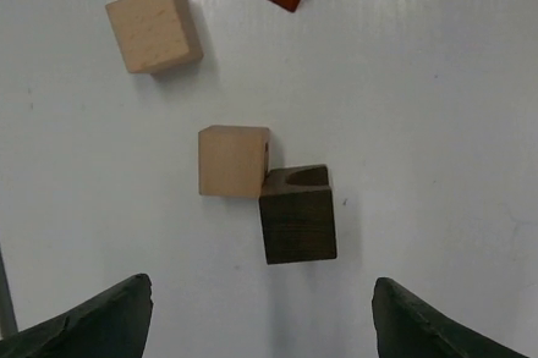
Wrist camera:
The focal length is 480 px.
What's the distance from the claw tips to the tan cube seen at (152, 22)?
Around 12.8 cm.
